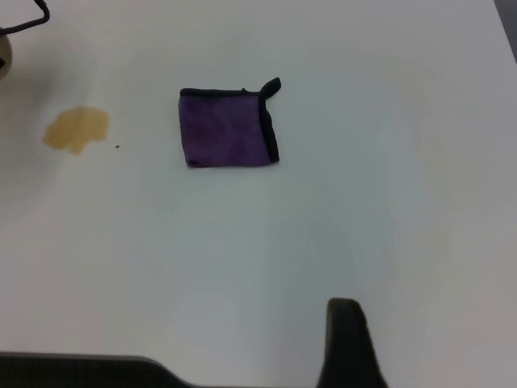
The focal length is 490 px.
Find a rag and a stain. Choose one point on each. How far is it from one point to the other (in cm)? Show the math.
Rag: at (229, 130), depth ≈ 59.6 cm
Stain: at (75, 130), depth ≈ 60.5 cm
Offset in the image plane ≈ 18.8 cm
Depth offset = 60.5 − 59.6 = 0.9 cm
Straight-line distance = √(offset in the image plane² + depth offset²) = √(18.8² + 0.9²) = 18.8 cm
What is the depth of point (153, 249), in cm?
52.2
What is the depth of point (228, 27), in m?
0.71
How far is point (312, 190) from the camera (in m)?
0.56
